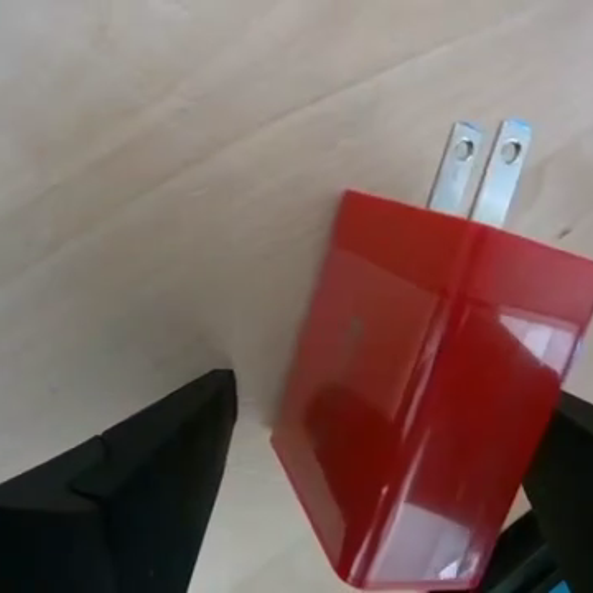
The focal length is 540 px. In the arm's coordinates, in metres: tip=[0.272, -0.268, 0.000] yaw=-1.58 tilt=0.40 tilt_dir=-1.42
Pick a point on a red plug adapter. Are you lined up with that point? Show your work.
Red plug adapter: at (435, 387)
Going straight down, the gripper lands at: (365, 394)
Error right in the picture ≈ -0.005 m (as if seen from straight overhead; perspective puts the point's pixel right of the landing spot)
Error up in the picture ≈ 0.016 m
Picture right, in the arm's axes = (cos(yaw), sin(yaw)) = (cos(-1.58), sin(-1.58)) = (-0.009, -1.000)
Picture up, in the arm's axes = (-sin(yaw), cos(yaw)) = (1.000, -0.009)
Move = error right * picture right + error up * picture up = -0.005 * (-0.009, -1.000) + 0.016 * (1.000, -0.009) = (0.016, 0.005) m
Target = tip + move = (0.272, -0.268) + (0.016, 0.005) = (0.288, -0.263) m
Length of the move = sqrt(0.016^2 + 0.005^2) = 0.017 m
Lined up (within 0.02 m)? 0.017 < 0.02, so yes
